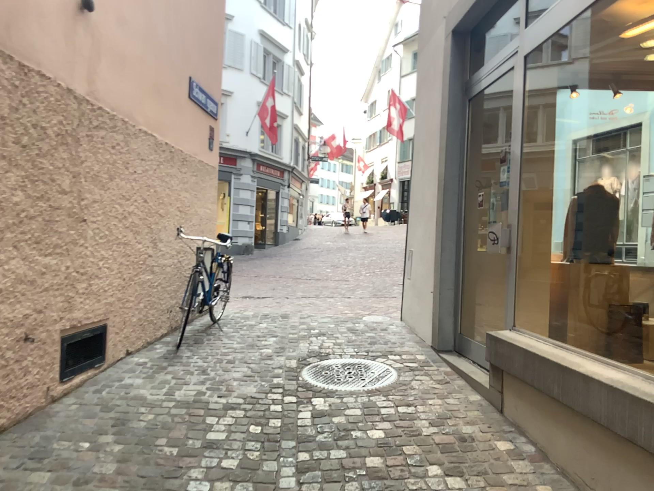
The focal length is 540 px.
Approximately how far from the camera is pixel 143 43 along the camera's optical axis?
4.36 m

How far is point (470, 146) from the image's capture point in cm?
462

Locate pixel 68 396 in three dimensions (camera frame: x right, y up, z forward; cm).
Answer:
(-159, -95, 342)

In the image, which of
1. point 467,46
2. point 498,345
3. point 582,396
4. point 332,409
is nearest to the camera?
point 582,396

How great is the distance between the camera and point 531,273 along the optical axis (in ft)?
15.6

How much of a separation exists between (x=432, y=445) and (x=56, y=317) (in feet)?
7.51

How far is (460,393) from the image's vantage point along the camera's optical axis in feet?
11.8

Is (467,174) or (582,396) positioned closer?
(582,396)

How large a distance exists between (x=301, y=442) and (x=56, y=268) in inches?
69.5

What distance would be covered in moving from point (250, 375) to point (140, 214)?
160cm

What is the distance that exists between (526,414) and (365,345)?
87.5 inches

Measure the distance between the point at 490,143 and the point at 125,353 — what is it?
3.52m

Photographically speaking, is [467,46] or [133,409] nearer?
[133,409]

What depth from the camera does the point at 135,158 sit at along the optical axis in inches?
170

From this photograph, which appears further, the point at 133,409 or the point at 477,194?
the point at 477,194

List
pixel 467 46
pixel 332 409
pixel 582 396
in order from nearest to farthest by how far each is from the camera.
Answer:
1. pixel 582 396
2. pixel 332 409
3. pixel 467 46

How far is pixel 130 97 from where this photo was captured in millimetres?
4160

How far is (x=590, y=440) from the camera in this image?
2.25 m

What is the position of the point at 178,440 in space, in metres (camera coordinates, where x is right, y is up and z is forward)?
(-0.76, -1.04, 2.89)

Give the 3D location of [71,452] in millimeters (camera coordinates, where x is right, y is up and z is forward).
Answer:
(-1226, -1013, 2658)

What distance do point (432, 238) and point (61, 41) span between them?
10.4ft

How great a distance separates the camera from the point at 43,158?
3080 millimetres

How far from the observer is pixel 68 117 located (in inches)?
131
